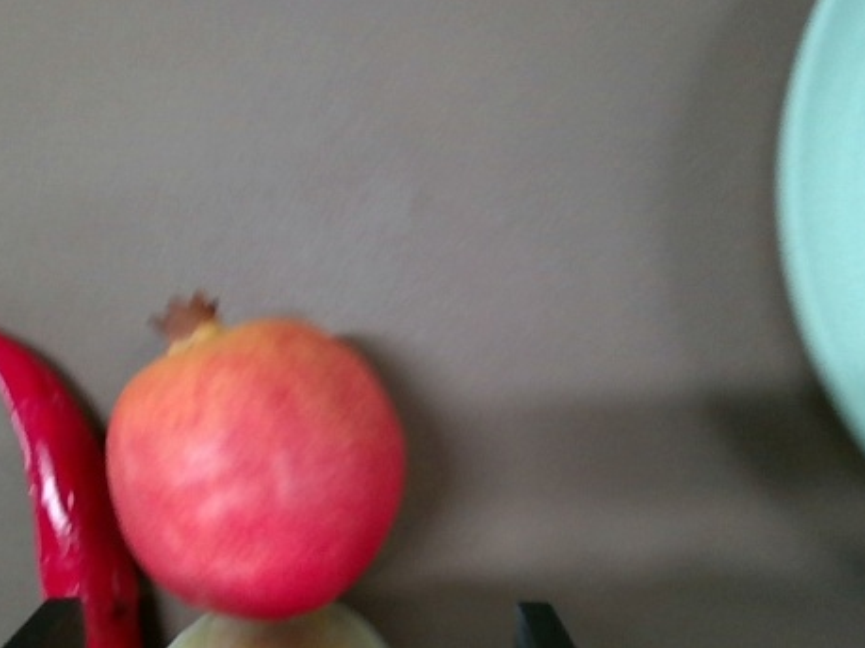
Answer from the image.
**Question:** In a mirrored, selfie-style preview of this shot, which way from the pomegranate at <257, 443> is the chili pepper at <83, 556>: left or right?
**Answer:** right

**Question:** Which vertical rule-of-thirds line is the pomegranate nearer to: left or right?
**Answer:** left

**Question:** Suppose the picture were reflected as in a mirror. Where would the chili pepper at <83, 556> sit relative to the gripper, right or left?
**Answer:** right

